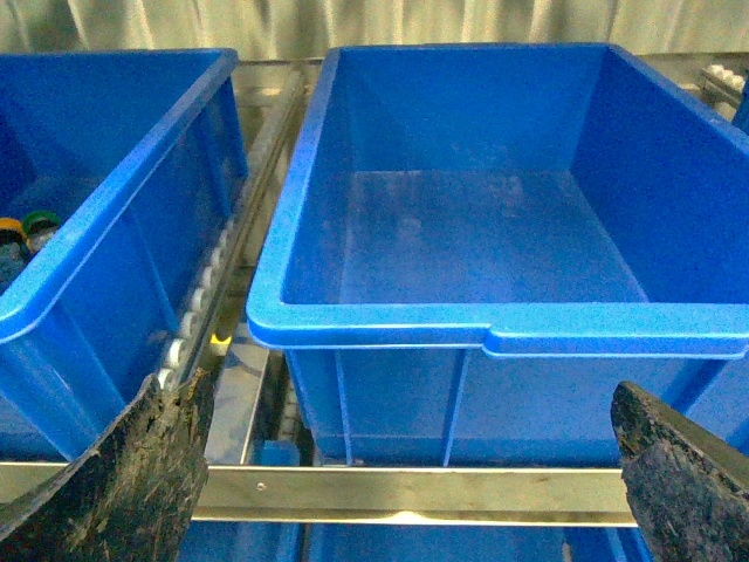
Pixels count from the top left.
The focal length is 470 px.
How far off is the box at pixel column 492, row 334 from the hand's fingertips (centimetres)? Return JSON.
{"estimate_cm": 12.4}

